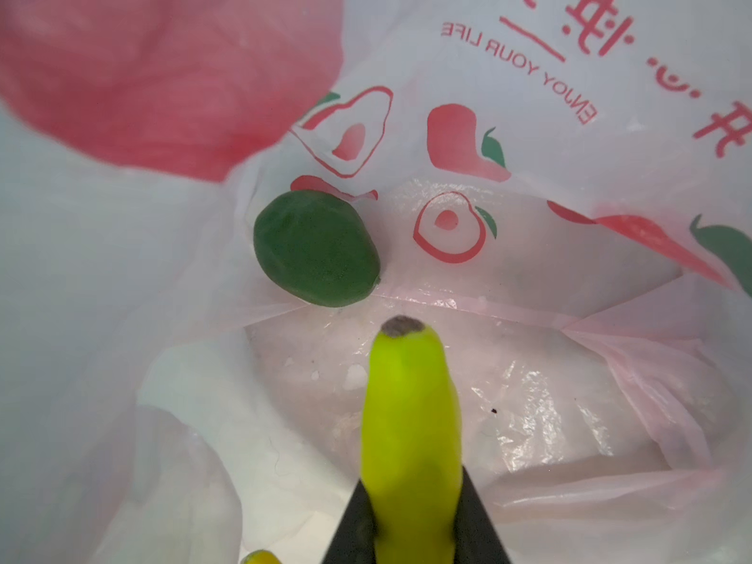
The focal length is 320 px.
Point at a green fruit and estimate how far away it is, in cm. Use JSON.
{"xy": [315, 250], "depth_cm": 19.5}
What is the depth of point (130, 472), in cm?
25.6
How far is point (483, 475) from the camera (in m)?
0.207
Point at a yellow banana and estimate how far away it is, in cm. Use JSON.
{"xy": [409, 420], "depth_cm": 7.4}
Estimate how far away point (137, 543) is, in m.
0.246
